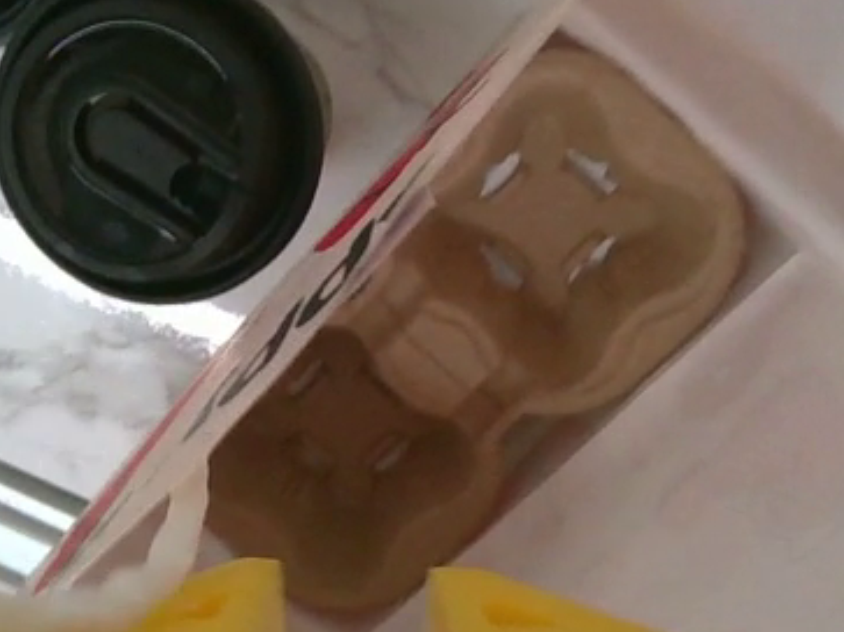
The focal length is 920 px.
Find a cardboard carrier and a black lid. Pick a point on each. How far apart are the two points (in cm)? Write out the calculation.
Cardboard carrier: pixel (638, 352), depth ≈ 29.8 cm
Black lid: pixel (156, 119), depth ≈ 22.4 cm
Difference across the image ≈ 15.5 cm
Depth difference = 29.8 - 22.4 = 7.4 cm
Total distance = √(difference across the image² + depth difference²) = √(15.5² + 7.4²) = 17.2 cm
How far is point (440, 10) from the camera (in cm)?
32.5
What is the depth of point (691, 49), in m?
0.315
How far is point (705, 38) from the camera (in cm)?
31.4
